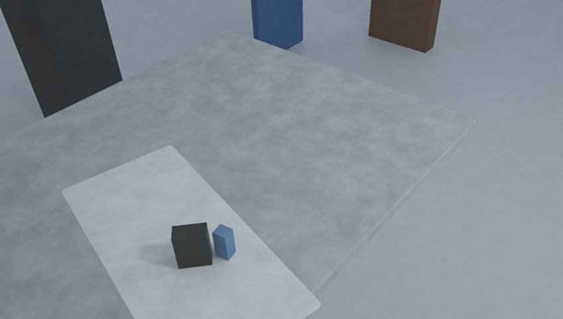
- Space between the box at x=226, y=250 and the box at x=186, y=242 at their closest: 0.3 inches
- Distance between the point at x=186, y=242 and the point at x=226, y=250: 3.1 inches
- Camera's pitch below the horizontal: 39°
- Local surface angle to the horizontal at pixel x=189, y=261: 90°
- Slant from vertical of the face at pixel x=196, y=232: 90°
